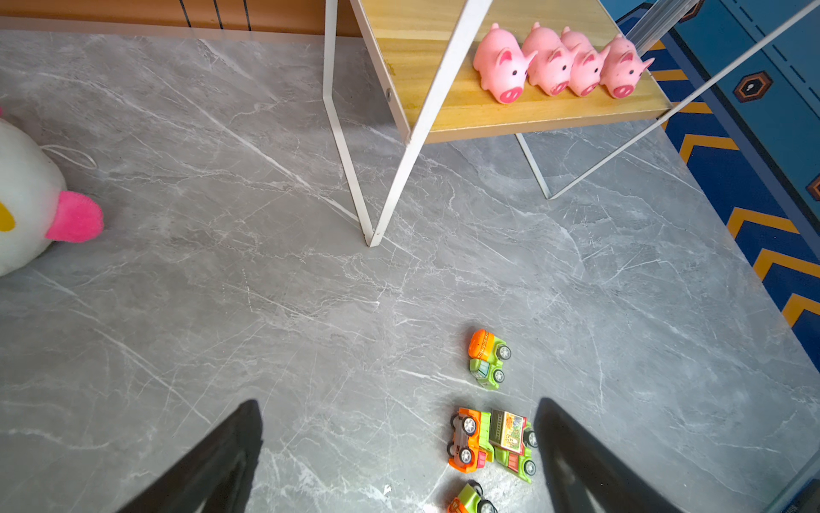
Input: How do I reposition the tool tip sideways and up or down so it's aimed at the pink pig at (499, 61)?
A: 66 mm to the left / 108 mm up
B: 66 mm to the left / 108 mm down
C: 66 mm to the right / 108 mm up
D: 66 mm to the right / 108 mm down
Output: C
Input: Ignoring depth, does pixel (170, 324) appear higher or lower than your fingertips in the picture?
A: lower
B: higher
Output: B
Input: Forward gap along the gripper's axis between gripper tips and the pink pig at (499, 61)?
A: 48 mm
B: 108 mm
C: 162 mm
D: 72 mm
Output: C
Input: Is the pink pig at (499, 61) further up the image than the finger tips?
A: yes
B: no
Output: A
